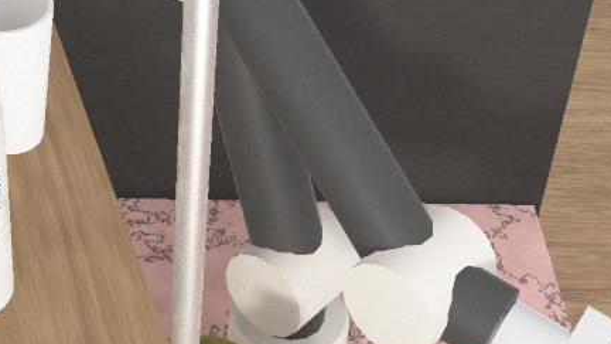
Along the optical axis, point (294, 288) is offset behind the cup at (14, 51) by 288 mm.
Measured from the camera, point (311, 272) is 1203 mm away.
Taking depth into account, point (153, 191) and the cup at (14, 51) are 553 mm apart.
